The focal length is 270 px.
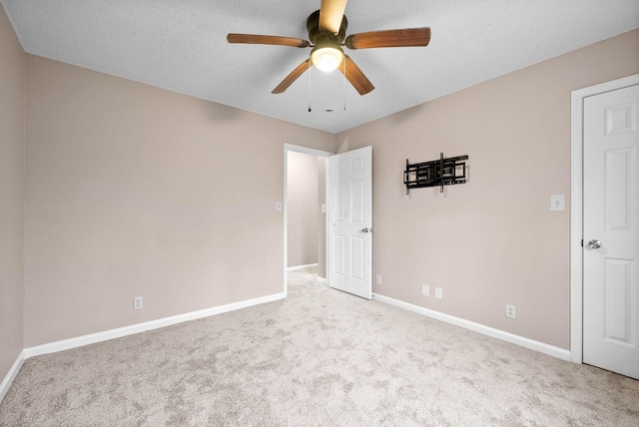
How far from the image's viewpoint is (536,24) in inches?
75.1

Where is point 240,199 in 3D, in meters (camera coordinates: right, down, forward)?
(-1.00, -0.18, 3.45)

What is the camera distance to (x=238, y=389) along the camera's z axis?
6.05ft

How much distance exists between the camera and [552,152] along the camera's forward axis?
2.30m

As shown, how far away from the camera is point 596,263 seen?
2.12 metres

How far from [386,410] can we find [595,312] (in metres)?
1.84

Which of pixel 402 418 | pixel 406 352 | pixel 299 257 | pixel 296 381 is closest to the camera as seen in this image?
pixel 402 418

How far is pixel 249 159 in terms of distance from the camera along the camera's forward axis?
353 centimetres

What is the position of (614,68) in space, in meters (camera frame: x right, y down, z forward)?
(2.21, -1.09, 2.05)

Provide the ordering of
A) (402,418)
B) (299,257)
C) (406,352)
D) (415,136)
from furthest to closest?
(299,257) → (415,136) → (406,352) → (402,418)

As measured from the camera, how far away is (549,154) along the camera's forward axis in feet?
7.61

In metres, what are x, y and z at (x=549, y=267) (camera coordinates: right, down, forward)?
(1.96, 0.46, 2.33)

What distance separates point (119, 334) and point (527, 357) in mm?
3638

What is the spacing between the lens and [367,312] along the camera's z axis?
3268 mm

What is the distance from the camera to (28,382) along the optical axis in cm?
190

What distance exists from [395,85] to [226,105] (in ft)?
6.51

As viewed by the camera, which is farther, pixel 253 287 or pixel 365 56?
pixel 253 287

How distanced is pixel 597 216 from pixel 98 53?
13.8 ft

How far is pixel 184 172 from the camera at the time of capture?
3021mm

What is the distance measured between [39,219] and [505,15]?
152 inches

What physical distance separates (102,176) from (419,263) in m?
3.44

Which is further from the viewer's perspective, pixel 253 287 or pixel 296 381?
pixel 253 287

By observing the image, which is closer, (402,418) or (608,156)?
(402,418)
